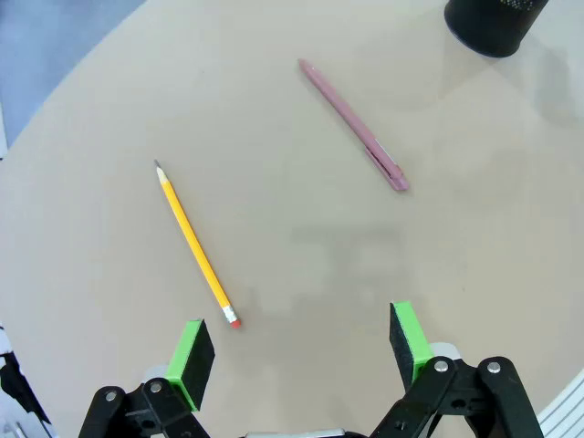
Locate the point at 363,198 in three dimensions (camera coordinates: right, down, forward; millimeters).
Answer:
(53, -21, 248)

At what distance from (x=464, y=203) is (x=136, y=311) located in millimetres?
294

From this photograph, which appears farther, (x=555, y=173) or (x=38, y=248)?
(x=38, y=248)

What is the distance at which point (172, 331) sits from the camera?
26.2cm

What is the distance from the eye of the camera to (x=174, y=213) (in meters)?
0.265

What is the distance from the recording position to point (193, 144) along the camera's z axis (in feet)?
0.904

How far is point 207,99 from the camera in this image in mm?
278

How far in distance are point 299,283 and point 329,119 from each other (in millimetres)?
132

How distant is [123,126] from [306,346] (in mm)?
268

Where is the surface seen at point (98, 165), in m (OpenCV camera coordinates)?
(-0.200, -0.062, 0.293)

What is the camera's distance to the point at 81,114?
1.002ft

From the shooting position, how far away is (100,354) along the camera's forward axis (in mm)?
273

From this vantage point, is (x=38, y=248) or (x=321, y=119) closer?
(x=321, y=119)

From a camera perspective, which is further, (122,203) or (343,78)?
(122,203)

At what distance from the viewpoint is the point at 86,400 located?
0.273m

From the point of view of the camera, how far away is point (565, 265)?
0.213m

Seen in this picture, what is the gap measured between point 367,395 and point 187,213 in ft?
0.686
